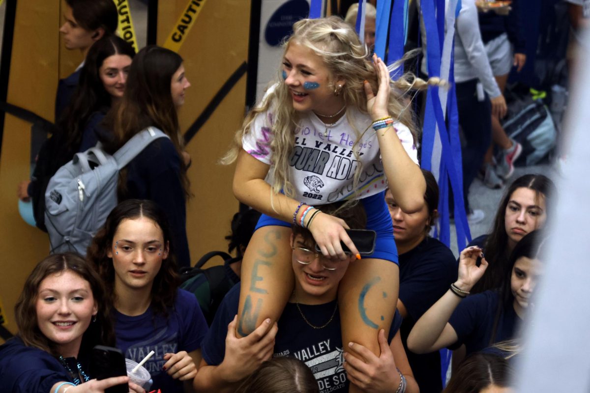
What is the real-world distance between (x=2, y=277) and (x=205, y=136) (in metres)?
1.63

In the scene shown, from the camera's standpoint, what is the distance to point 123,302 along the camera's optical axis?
615cm

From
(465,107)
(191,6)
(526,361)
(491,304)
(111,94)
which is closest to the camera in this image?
(526,361)

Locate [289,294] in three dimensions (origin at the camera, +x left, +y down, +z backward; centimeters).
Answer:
(2, 33, -552)

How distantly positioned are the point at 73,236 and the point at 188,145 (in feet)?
8.85

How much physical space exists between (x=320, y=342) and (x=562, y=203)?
13.6 feet

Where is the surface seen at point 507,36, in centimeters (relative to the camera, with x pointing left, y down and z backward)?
(-177, -134, -1357)

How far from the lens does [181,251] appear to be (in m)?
7.75

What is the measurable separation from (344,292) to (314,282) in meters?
0.16

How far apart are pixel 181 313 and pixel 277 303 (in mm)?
954

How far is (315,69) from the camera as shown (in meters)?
5.05

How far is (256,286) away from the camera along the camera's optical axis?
17.5 ft

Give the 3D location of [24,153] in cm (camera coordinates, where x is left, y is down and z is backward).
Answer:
(154, -25, -929)

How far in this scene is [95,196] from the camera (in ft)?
24.2

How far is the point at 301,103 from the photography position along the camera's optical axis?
513cm

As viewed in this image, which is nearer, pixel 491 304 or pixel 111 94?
pixel 491 304

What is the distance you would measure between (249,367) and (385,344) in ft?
1.49

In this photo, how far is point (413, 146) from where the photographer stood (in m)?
5.20

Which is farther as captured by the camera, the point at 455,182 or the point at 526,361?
the point at 455,182

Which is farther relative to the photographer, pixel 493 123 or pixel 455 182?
pixel 493 123

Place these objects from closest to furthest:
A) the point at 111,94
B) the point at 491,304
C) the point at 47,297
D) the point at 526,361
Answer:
1. the point at 526,361
2. the point at 47,297
3. the point at 491,304
4. the point at 111,94

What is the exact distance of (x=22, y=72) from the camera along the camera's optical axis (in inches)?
356

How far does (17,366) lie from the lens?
15.2 feet
